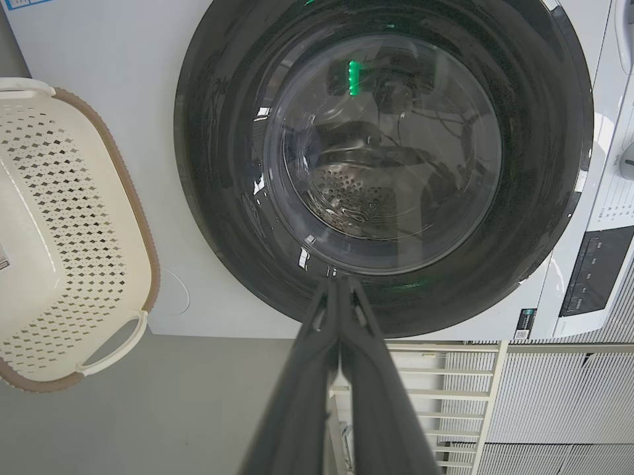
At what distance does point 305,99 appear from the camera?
369mm

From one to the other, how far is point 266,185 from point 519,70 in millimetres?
299

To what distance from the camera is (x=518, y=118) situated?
0.31 metres

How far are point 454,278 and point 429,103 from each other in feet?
0.70

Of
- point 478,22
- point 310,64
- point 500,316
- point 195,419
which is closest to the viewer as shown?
point 478,22

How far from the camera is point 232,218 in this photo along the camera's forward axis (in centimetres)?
39.9

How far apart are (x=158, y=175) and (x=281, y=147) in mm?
169

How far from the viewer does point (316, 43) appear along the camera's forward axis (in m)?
0.33

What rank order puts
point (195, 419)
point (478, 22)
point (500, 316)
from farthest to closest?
point (195, 419) → point (500, 316) → point (478, 22)

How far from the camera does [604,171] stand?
0.32 m

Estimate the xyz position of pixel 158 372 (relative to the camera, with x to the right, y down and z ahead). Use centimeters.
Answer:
(-29.7, 25.5, 63.4)

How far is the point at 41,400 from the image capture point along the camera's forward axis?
424 millimetres

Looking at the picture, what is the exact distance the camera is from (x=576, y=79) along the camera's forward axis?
0.870ft

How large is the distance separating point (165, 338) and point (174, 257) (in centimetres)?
24.4

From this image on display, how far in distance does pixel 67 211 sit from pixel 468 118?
0.51 metres

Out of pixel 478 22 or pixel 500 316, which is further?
pixel 500 316

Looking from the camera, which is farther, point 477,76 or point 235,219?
point 235,219

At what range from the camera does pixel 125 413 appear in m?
0.55

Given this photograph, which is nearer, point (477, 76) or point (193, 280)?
point (477, 76)

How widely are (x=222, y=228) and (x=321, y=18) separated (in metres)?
0.26

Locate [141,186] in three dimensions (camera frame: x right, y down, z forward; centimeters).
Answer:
(-23.2, -6.8, 44.7)

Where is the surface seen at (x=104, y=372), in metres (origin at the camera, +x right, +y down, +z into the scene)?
(-0.323, 0.207, 0.517)

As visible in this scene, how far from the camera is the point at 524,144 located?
0.32m
